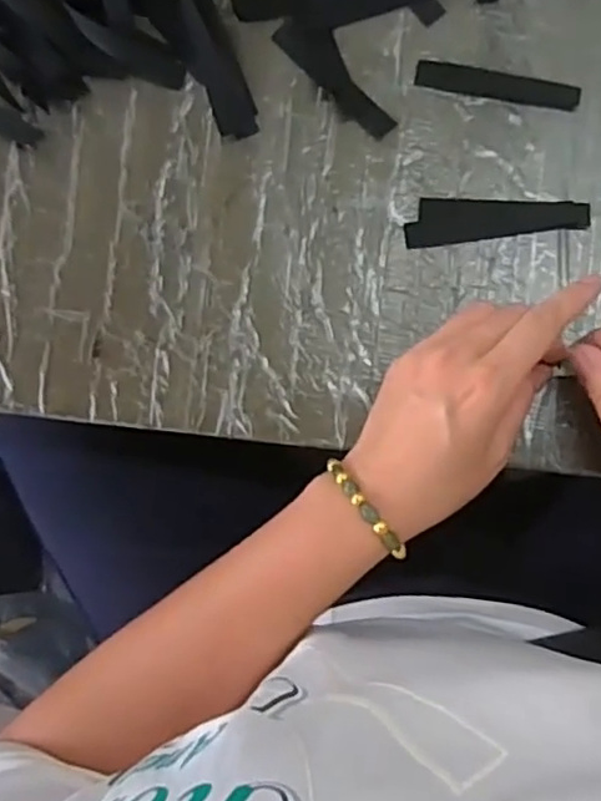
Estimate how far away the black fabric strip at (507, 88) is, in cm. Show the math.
Edge pixels: (415, 71), (579, 100)
Real size ≈ 9.5 cm
Size in pixels = √((579 − 415)² + (100 − 71)²) = 167 px
Focal length ≈ 710 px
Distance from the camera = focal length × real size / size in pixels = 710 × 9.5 / 167 = 40.4 cm
